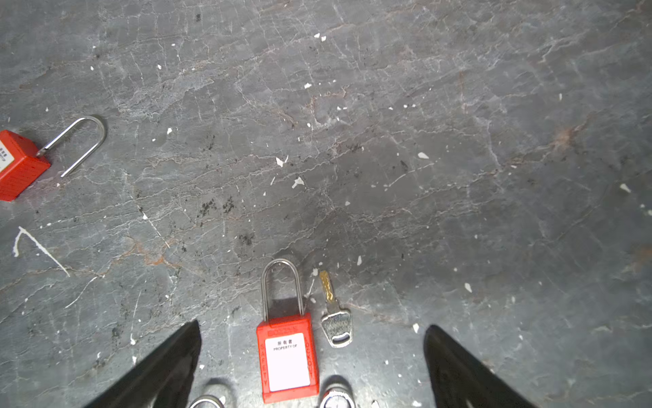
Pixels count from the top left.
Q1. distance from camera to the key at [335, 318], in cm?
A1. 17.9 cm or so.

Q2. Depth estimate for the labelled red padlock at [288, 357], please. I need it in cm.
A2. It's 15.8 cm away.

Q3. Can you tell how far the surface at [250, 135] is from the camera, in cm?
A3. Maybe 21.3 cm.

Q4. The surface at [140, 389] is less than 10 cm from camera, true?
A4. Yes

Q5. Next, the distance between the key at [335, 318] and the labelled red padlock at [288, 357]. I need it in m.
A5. ~0.043 m

